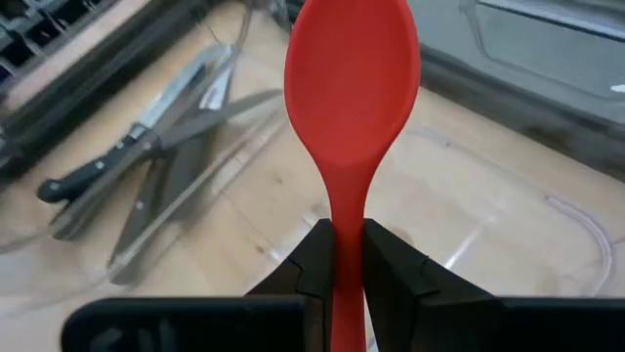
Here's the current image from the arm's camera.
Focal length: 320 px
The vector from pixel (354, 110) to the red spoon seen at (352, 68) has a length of 13 millimeters.
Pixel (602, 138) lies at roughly 166 millimeters from the camera.
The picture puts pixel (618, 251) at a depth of 155 millimeters.
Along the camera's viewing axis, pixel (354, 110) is 94 millimeters out.
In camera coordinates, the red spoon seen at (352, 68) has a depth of 95 millimeters.
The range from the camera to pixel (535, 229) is 169 millimeters.
